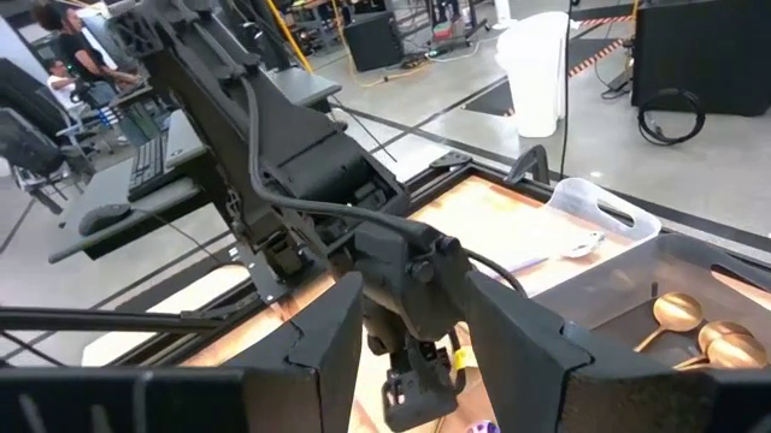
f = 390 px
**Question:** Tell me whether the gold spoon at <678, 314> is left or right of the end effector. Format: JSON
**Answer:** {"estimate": "right"}

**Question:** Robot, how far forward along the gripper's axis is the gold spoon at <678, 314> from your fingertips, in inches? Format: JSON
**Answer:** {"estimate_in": 8.9}

